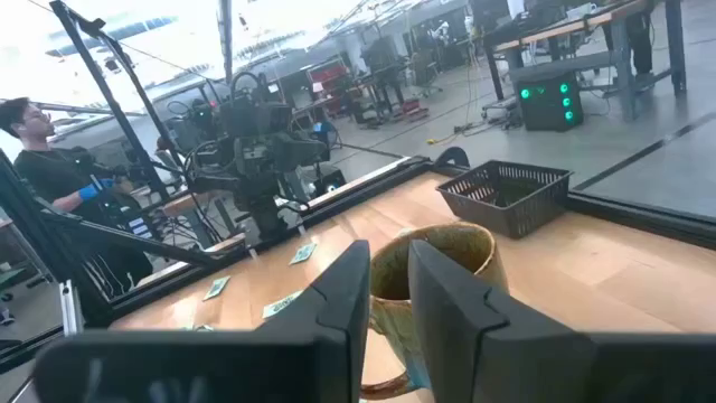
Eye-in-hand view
Answer this for the image: pixel 355,301 closer to the camera than pixel 148,27? Return a boolean.
Answer: True
Answer this for the image: pixel 402,53 closer to the camera than pixel 511,288? Return a boolean.
Answer: False
Answer this for the image: pixel 233,356 closer to the camera than pixel 587,141? Return a boolean.
Answer: True
